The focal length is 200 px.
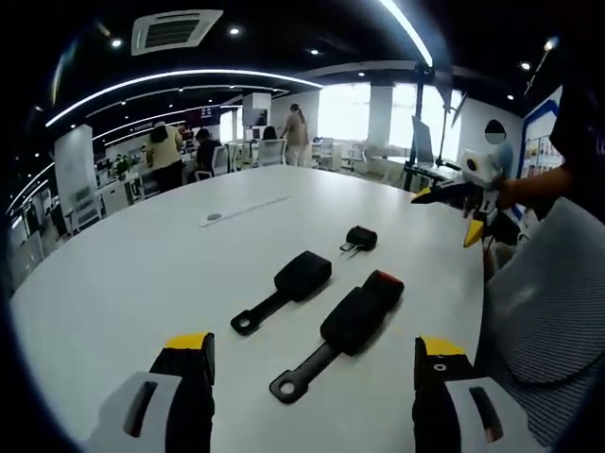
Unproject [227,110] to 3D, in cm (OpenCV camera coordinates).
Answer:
(-259.7, -407.9, 484.5)

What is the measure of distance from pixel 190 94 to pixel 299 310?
6.372 metres

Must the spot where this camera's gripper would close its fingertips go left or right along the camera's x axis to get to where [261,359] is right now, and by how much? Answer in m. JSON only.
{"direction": "left", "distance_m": 0.054}

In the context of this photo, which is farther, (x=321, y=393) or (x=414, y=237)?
(x=414, y=237)

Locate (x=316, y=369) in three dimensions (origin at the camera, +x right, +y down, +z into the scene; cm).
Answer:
(0.5, 12.5, 16.7)

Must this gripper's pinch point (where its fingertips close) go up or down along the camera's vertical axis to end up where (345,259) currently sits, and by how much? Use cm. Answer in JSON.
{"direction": "up", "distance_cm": 2.9}

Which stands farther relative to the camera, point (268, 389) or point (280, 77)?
point (280, 77)

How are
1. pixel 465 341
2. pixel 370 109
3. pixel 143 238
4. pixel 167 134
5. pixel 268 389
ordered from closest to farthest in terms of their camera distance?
1. pixel 268 389
2. pixel 465 341
3. pixel 143 238
4. pixel 167 134
5. pixel 370 109

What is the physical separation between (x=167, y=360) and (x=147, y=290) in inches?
9.80

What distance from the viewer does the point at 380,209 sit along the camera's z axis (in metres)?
0.538

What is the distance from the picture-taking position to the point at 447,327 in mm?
202

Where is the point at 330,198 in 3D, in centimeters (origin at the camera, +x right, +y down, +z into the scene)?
(5.9, -13.1, 59.5)

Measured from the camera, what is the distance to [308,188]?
2.258 ft

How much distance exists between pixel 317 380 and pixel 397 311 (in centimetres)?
13.8

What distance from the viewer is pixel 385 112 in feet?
11.113

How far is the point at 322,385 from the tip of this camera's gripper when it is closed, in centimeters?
8.8

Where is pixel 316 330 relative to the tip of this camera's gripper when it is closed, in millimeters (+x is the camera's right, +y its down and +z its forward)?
(3, 43, 96)

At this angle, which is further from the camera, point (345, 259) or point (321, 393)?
point (345, 259)

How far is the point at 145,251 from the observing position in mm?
312

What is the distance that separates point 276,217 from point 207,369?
41.6cm

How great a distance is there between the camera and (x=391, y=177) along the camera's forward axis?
1.966m

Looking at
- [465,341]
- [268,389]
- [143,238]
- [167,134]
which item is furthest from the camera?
[167,134]

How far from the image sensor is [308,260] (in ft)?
0.901

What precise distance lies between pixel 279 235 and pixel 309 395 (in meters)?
0.301

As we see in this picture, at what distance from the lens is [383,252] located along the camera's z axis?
353 mm

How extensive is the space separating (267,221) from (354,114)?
15.103ft

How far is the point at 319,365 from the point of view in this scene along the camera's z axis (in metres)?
0.171
